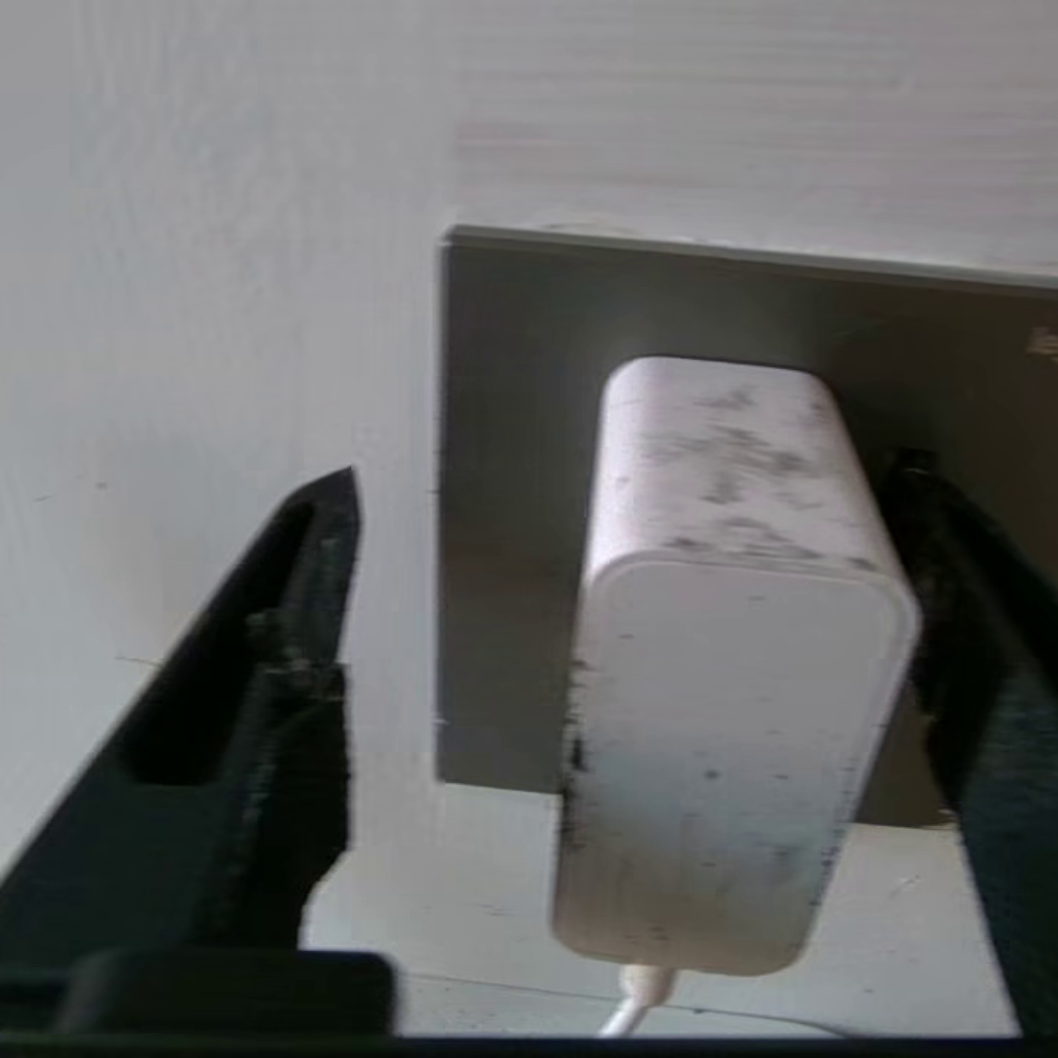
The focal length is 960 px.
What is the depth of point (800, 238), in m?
0.12
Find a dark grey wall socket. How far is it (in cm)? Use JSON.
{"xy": [992, 369], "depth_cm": 11.4}
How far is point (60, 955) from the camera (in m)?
0.06
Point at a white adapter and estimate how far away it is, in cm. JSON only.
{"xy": [745, 644], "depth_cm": 8.2}
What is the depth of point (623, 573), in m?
0.08
